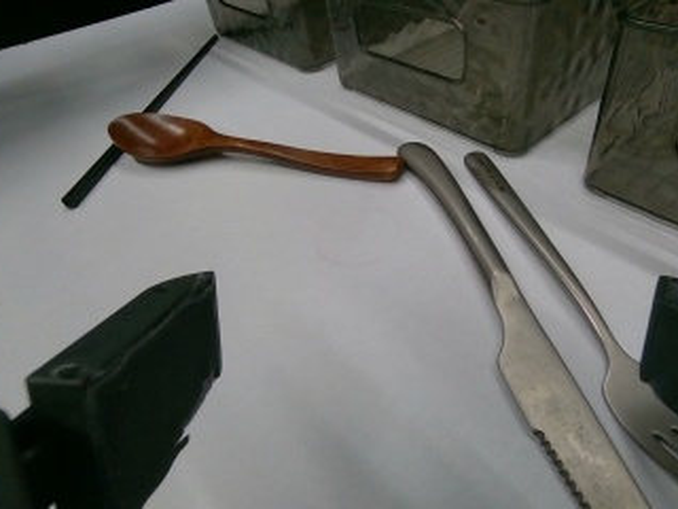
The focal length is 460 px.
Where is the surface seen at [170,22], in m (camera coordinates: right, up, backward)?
(-0.167, 0.233, -0.477)

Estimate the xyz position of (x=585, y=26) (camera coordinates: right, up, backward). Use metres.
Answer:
(0.118, 0.109, -0.209)

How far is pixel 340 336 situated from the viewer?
17.3 cm

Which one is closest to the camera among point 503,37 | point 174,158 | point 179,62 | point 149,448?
point 149,448

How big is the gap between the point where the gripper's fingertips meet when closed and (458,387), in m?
0.057

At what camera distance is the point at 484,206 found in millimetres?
208

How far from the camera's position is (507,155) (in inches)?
9.14

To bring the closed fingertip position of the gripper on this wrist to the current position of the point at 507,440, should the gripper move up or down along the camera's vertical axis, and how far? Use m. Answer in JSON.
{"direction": "down", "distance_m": 0.049}

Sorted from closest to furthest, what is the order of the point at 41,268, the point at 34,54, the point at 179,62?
the point at 41,268 → the point at 179,62 → the point at 34,54

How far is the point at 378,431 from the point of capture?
144mm

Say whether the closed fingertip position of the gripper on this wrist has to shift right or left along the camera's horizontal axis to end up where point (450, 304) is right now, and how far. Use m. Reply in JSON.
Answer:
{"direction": "right", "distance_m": 0.023}

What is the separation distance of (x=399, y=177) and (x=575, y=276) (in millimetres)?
100

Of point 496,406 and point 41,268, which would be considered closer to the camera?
point 496,406

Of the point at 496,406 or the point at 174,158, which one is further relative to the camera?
the point at 174,158

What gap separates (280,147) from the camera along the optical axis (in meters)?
0.258

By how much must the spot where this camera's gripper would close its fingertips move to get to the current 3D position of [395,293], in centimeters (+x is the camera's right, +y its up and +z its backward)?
(0.3, -0.9, -7.1)

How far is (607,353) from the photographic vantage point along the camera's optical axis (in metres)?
0.145

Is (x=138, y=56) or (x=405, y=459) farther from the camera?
(x=138, y=56)

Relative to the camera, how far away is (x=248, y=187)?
0.823 feet

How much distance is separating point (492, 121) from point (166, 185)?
17.9cm

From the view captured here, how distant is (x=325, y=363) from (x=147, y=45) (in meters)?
0.397

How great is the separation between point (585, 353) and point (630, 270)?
1.73 inches

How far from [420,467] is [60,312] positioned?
16.7 centimetres

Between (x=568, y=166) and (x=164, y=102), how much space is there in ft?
0.914

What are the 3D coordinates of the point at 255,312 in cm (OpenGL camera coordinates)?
(-3.3, -2.3, -18.9)

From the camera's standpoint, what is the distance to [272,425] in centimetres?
15.3

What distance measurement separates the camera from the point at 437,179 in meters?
0.219
